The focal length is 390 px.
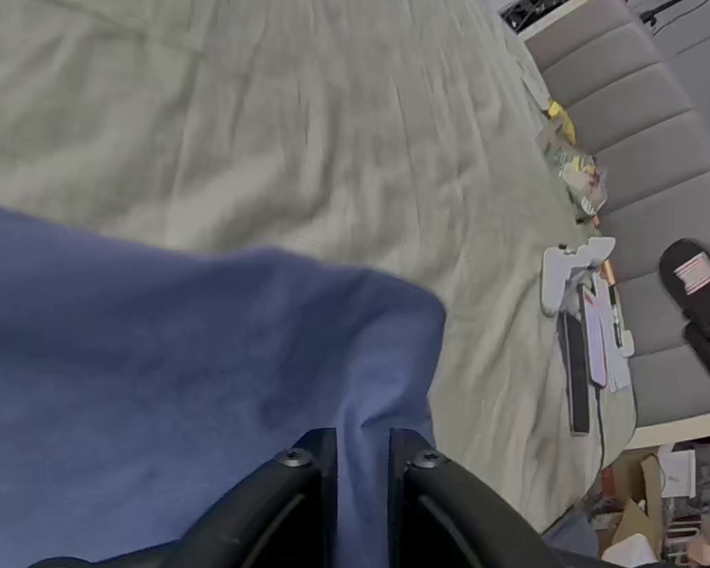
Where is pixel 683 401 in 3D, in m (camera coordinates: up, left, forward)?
(-0.242, -0.640, 0.582)

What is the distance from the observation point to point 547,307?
45.0cm

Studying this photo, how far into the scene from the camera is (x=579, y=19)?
2.785ft

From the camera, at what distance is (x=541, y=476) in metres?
0.344

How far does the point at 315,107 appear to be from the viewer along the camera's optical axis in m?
0.284

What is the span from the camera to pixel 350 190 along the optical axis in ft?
0.926

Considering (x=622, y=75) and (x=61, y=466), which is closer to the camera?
(x=61, y=466)

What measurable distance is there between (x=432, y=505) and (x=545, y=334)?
414mm

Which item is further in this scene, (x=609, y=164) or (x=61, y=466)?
(x=609, y=164)

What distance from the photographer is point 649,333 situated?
0.663 metres

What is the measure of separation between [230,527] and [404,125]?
14.43 inches

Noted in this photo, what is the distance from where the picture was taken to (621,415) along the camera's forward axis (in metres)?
0.583

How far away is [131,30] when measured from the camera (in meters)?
0.190

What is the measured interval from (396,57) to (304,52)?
0.153 m

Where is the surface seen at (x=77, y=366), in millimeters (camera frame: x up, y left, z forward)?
(-35, 113, 134)

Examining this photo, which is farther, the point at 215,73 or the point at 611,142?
the point at 611,142

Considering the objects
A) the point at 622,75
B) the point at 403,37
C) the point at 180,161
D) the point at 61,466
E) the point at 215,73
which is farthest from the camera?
the point at 622,75

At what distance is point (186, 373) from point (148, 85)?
0.165 m

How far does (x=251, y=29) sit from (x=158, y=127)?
0.136 metres

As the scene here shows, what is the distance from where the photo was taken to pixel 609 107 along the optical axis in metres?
0.779

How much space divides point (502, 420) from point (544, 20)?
1213 millimetres

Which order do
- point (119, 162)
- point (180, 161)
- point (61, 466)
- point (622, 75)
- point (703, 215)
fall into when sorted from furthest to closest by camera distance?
point (622, 75) → point (703, 215) → point (180, 161) → point (119, 162) → point (61, 466)

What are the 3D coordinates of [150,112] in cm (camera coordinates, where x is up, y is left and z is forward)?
(9.5, 11.6, 19.0)
